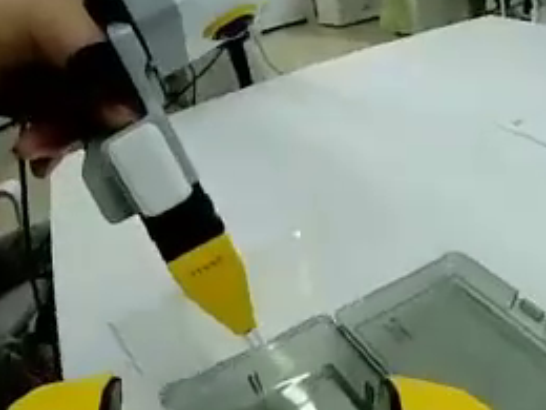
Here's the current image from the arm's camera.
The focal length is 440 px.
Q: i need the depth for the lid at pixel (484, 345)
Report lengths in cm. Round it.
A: 26 centimeters
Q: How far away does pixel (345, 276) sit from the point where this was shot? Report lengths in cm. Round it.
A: 37 centimeters
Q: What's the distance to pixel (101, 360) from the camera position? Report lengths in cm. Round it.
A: 33 centimeters
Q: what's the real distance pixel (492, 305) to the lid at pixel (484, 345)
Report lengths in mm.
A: 34 millimeters
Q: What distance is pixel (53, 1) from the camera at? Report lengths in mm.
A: 145 millimeters
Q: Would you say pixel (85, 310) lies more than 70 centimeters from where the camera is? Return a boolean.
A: False
